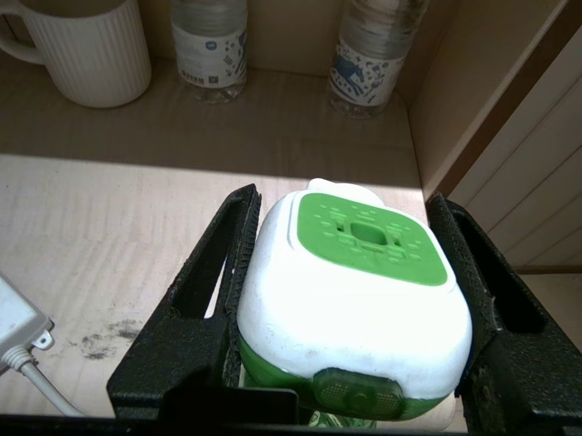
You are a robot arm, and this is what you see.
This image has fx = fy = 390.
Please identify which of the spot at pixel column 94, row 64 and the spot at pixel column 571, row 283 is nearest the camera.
That would be the spot at pixel column 94, row 64.
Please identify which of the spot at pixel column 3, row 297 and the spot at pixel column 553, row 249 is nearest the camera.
That would be the spot at pixel column 3, row 297.
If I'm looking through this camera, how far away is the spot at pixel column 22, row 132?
Close to 355 mm.
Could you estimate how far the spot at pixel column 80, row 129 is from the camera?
About 363 mm.
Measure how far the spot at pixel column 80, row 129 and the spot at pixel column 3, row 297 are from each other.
Close to 166 mm.
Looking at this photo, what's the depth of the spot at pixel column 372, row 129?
It's roughly 406 mm from the lens.
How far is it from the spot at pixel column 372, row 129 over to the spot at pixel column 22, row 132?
Approximately 327 mm.
